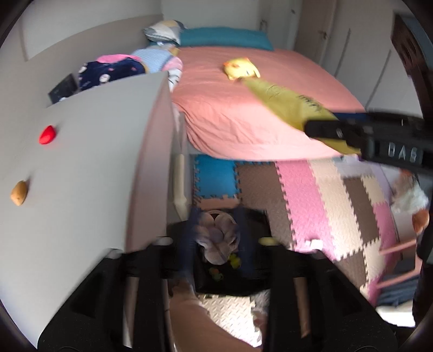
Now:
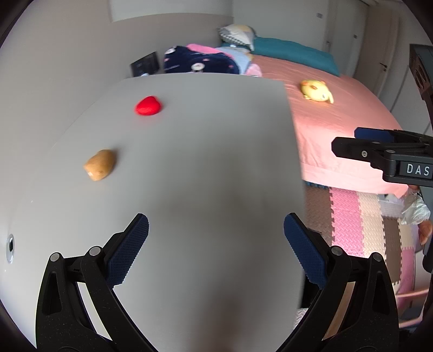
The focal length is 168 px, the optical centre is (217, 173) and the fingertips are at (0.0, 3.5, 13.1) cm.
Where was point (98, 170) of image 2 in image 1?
[16, 197]
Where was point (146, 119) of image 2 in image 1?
[47, 147]
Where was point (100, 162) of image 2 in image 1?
[16, 192]
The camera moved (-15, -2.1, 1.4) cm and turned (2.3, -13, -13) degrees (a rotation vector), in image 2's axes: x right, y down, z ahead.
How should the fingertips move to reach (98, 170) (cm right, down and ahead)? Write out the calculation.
Same point in image 1: (16, 197)
Lens distortion: too large to triangulate
Estimated depth: about 16.7 cm
Right of the camera: about -14.5 cm
Down from the camera: about -0.3 cm
From the fingertips = (right, down, depth) - fingertips = (-14.5, -0.3, 16.7) - (0.0, 3.5, 13.1) = (-14.5, -3.8, 3.6) cm
Between the fingers? no
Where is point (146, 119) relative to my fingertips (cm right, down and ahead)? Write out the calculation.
Same point in image 1: (47, 147)
Lens distortion: too large to triangulate
Estimated depth: about 25.6 cm
Right of the camera: about -12.0 cm
Down from the camera: about -9.1 cm
From the fingertips = (right, down, depth) - fingertips = (-12.0, -9.1, 25.6) - (0.0, 3.5, 13.1) = (-12.0, -12.6, 12.5) cm
Between the fingers? no
